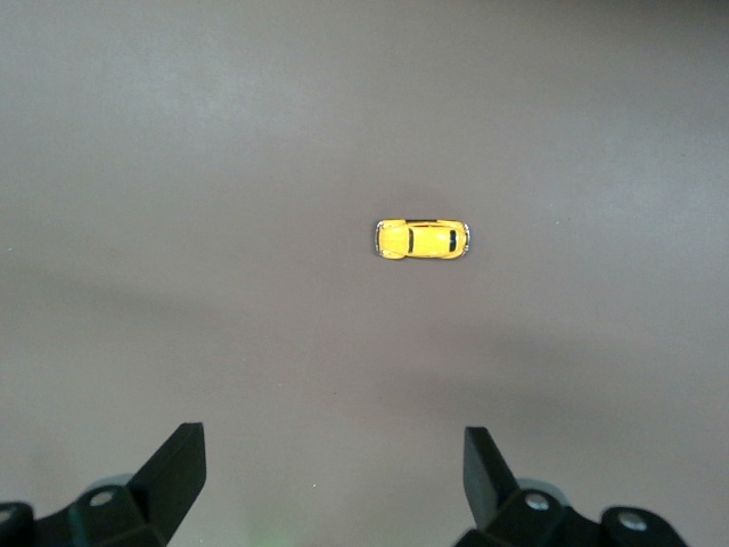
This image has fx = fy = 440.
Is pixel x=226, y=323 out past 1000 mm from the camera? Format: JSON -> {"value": false}
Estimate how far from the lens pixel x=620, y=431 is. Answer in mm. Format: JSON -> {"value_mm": 585}
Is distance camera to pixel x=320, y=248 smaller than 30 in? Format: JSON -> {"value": true}
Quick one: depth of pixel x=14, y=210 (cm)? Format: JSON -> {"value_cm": 55.7}
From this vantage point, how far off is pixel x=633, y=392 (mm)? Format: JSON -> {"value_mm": 576}
